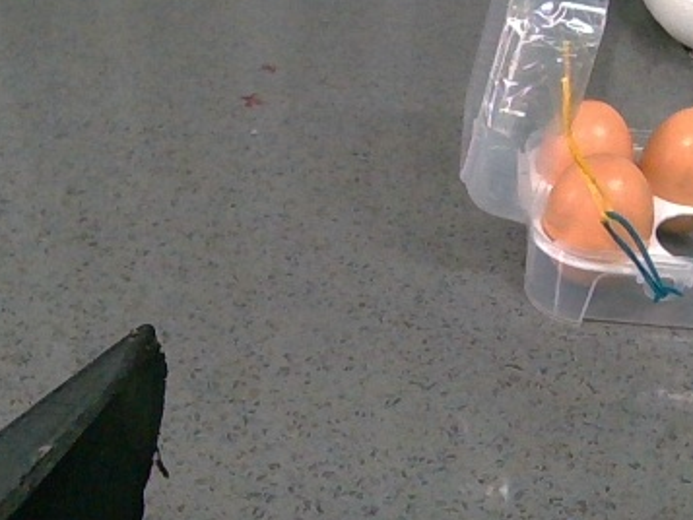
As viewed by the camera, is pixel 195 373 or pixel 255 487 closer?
pixel 255 487

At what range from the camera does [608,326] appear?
30.6 centimetres

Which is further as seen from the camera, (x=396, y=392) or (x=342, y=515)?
(x=396, y=392)

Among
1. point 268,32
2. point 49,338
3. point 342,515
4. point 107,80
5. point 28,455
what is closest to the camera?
point 28,455

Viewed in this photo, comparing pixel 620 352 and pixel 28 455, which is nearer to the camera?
pixel 28 455

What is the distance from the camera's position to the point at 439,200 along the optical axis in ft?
1.245

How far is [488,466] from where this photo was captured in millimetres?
255

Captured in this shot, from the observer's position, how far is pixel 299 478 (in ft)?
0.828

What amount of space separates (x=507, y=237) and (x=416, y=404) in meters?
0.111

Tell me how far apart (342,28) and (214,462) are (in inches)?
15.56

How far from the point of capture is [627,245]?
28.4 centimetres

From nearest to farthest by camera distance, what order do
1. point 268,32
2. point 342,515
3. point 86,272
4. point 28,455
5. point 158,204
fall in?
point 28,455, point 342,515, point 86,272, point 158,204, point 268,32

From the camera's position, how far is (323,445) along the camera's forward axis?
262 millimetres

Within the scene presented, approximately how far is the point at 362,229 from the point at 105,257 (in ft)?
0.368

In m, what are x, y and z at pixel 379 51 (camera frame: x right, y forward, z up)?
(0.023, 0.532, 0.146)

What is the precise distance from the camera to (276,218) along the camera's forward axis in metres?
0.367

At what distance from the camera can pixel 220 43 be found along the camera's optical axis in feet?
1.773

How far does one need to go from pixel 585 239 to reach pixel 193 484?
162mm

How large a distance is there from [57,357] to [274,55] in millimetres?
295

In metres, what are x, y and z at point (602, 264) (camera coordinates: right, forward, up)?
(0.097, 0.287, -0.002)

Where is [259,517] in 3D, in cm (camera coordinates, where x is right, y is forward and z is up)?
(-2.6, 24.2, -7.7)

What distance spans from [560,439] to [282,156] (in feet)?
0.717

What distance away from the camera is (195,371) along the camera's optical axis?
0.289 meters
